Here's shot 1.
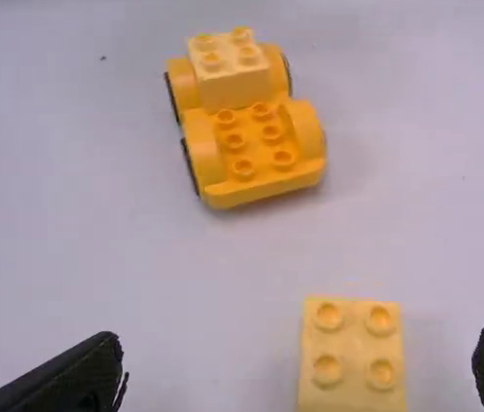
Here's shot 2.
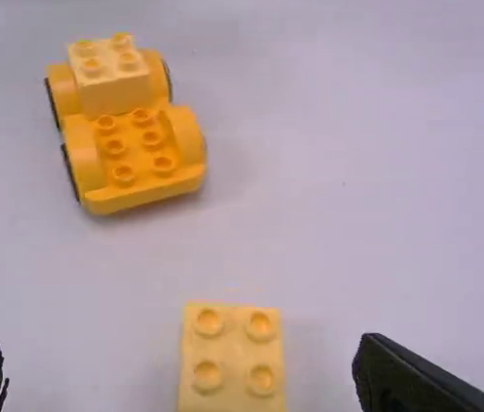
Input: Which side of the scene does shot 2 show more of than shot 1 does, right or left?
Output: right
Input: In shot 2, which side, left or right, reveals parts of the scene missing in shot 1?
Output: right
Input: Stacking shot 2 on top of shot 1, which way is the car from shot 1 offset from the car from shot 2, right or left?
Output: right
